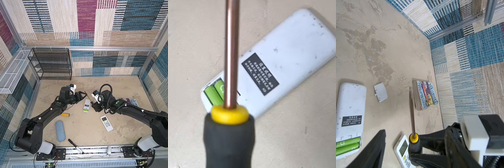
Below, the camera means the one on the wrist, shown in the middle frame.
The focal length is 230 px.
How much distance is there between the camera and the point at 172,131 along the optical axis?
0.23m

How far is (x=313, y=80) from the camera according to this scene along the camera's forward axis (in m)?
0.23

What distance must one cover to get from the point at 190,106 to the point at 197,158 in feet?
0.16

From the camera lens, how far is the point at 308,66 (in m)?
0.21

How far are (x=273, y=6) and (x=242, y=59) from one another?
70 millimetres

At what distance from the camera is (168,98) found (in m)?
0.24

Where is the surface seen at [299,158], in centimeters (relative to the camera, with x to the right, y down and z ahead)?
(4.1, 6.1, 21.3)

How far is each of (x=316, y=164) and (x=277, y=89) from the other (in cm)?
6.8

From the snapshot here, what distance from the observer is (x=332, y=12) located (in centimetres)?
23.5

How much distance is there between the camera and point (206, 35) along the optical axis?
0.25 m

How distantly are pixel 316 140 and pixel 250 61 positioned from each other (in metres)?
0.09

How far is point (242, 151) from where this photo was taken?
76 mm

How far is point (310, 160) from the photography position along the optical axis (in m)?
0.21

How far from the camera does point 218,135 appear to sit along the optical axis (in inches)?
2.94

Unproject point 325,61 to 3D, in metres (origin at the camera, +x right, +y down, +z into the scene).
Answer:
(0.064, -0.020, 0.213)

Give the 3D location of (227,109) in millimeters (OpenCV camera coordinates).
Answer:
(-9, 8, 77)
